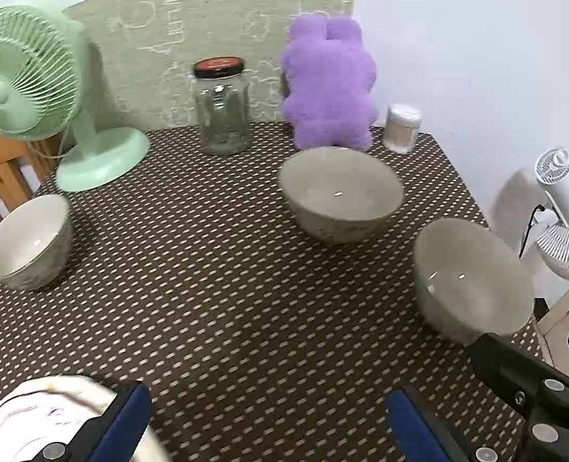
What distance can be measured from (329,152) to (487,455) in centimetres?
33.3

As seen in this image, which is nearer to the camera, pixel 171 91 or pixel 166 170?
pixel 166 170

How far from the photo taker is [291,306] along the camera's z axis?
0.290 m

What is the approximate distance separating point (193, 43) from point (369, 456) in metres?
0.578

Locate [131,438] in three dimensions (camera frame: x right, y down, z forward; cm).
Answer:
(-4.9, 6.4, 7.9)

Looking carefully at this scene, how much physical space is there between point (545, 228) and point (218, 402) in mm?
684

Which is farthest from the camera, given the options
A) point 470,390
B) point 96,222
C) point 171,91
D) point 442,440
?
point 171,91

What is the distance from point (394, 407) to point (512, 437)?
22.8cm

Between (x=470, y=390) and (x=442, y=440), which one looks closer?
(x=442, y=440)

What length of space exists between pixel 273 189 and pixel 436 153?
0.994 feet

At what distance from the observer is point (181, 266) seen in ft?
1.056

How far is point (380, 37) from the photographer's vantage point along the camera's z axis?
1.478 feet

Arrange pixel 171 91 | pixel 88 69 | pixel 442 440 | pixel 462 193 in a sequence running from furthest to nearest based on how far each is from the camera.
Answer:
pixel 171 91 → pixel 462 193 → pixel 88 69 → pixel 442 440

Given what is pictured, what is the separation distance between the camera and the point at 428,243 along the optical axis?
0.881 feet

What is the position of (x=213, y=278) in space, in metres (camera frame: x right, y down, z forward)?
(-0.070, 0.046, 0.312)

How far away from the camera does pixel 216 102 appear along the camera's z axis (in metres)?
0.393

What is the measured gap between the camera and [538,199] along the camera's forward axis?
0.676m

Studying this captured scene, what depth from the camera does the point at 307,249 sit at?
342 mm

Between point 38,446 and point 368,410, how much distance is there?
0.272m

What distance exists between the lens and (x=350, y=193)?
14.13 inches

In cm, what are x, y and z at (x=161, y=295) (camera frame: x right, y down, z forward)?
(-11.9, 6.0, 29.5)

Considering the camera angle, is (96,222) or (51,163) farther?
(51,163)

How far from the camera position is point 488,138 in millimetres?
572
